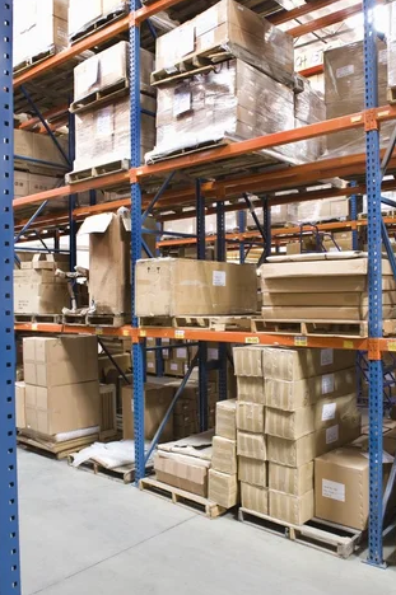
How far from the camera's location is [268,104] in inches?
200

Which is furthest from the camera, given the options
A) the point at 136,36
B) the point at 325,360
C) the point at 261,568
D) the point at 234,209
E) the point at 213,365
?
the point at 234,209

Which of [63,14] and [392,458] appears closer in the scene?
[392,458]

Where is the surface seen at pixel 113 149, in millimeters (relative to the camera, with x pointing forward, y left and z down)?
(5892, 909, -1607)

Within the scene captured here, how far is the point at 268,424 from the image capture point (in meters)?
4.45

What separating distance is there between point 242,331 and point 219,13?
2880 mm

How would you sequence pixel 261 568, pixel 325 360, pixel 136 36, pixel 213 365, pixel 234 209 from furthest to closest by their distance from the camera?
pixel 234 209 > pixel 213 365 > pixel 136 36 > pixel 325 360 > pixel 261 568

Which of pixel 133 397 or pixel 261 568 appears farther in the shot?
pixel 133 397

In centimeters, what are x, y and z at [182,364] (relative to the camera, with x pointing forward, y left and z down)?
(1125, 32, 139)

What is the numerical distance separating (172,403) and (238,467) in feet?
5.22

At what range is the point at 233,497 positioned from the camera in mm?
4782

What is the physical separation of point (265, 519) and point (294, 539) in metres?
0.32

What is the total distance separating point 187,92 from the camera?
5.06 metres

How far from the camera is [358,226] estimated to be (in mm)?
9047

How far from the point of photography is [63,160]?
814 centimetres

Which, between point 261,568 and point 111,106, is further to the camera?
point 111,106

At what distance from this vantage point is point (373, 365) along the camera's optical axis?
3989 mm

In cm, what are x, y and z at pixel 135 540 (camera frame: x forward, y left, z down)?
(437, 50, 197)

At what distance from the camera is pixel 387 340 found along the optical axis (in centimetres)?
386

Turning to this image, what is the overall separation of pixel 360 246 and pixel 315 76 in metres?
3.05

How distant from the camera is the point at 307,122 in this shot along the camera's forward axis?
19.5 ft

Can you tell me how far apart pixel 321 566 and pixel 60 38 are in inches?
256

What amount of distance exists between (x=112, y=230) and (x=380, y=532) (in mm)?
3898
